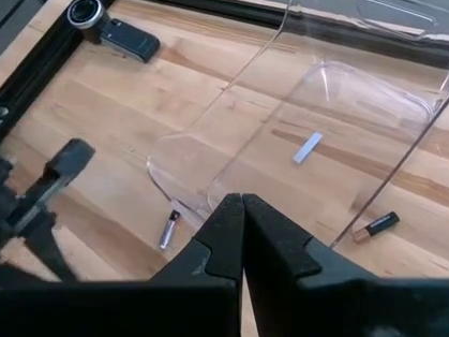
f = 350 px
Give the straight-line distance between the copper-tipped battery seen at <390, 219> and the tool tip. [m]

0.258

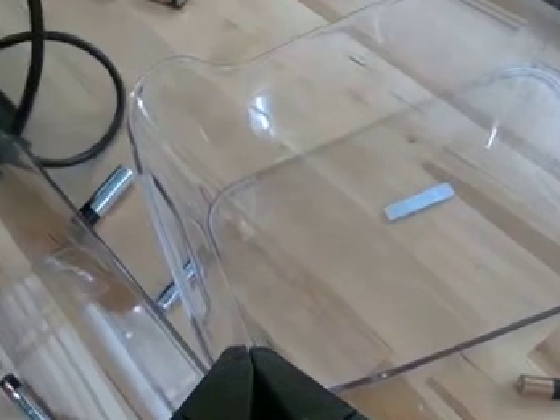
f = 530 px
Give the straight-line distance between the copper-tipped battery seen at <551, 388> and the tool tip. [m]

0.216

